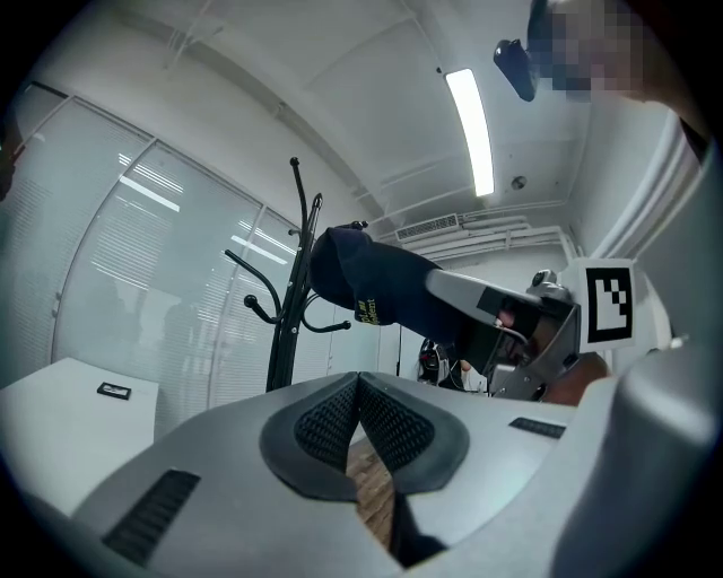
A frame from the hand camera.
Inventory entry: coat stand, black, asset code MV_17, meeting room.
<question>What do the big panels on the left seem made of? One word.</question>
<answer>Glass</answer>
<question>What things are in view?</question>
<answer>A black coat rack, a dark blue fabric item with yellow lettering, gripper jaws, a black-and-white square marker, glass panels, a white table, a ceiling light and part of a person.</answer>
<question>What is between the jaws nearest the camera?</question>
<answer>Nothing, they look empty.</answer>
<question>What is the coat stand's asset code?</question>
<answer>The coat stand's asset code is MV_17.</answer>
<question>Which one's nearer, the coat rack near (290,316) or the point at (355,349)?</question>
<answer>coat rack near (290,316)</answer>
